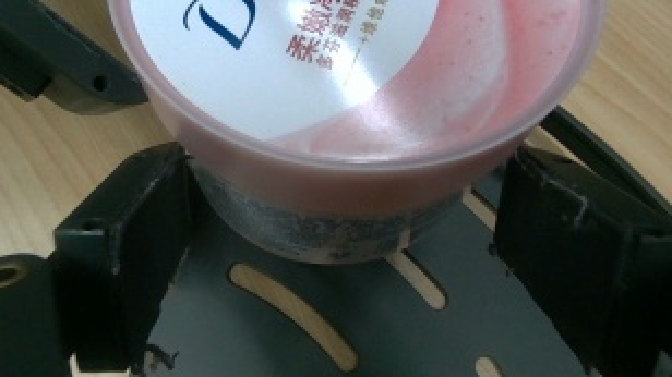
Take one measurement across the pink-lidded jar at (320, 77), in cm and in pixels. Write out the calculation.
Real size ≈ 6.5 cm
Edges: (142, 77), (579, 77)
Size in pixels = 579 − 142 = 437 px
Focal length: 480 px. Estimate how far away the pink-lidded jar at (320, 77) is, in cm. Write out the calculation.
Depth = focal length × real size ÷ size in pixels = 480 × 6.5 ÷ 437 = 7.1 cm
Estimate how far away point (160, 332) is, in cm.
16.6
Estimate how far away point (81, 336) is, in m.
0.065
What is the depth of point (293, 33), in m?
0.073
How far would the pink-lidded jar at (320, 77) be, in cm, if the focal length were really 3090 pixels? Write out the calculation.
Depth = focal length × real size ÷ size in pixels = 3090 × 6.5 ÷ 437 = 46.0 cm
